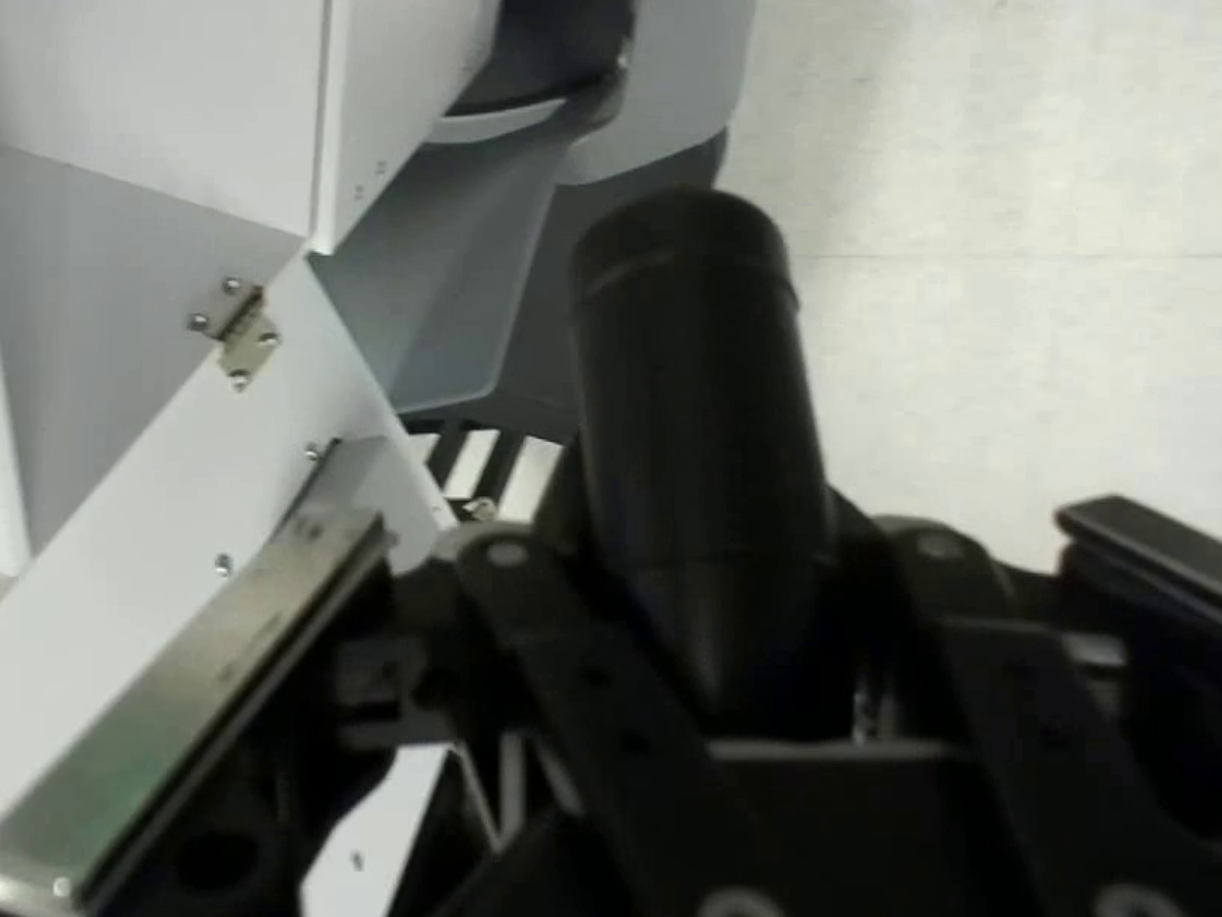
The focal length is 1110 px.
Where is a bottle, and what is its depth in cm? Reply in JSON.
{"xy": [685, 297], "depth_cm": 14.5}
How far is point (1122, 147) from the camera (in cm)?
119.9
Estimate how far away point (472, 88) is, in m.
0.810
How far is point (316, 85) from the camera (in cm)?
51.1
